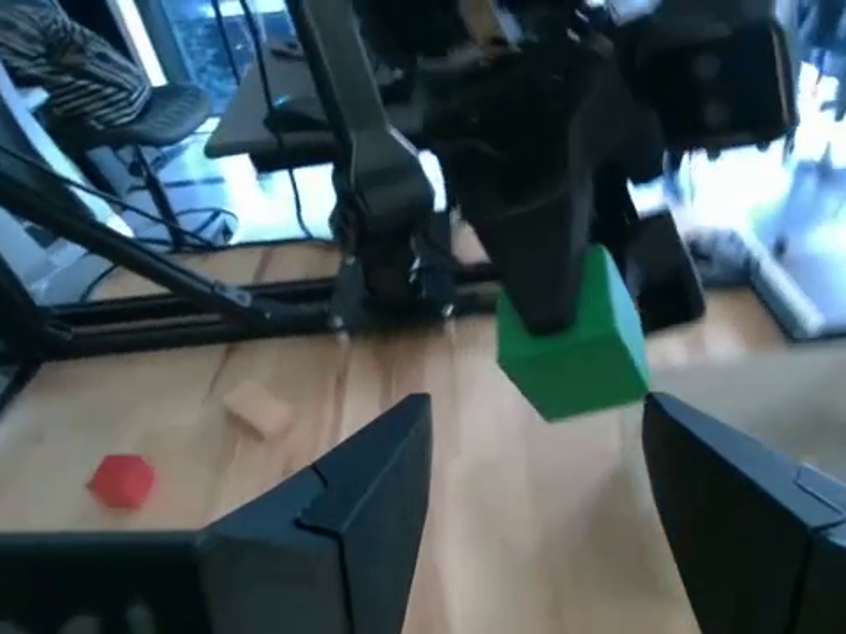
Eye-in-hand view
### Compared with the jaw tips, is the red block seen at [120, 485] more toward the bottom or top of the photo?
bottom

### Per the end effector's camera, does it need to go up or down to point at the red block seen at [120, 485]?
down

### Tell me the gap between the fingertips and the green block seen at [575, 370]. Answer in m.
0.051m

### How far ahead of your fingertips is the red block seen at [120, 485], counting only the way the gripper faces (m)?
0.254m

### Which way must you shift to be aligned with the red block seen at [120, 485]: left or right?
left

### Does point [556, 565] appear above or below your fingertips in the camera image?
below

